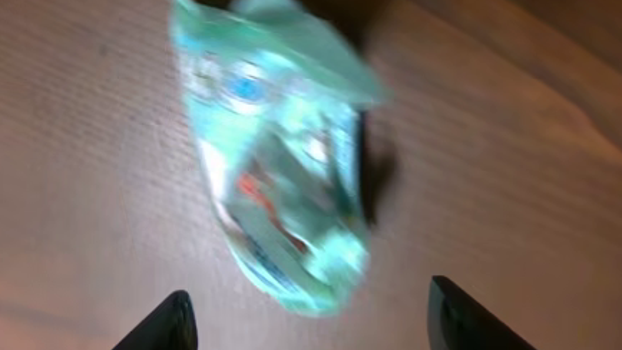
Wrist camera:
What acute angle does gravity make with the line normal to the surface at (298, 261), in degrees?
18

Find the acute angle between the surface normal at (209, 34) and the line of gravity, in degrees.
35

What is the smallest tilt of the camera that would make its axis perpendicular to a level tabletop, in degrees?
28

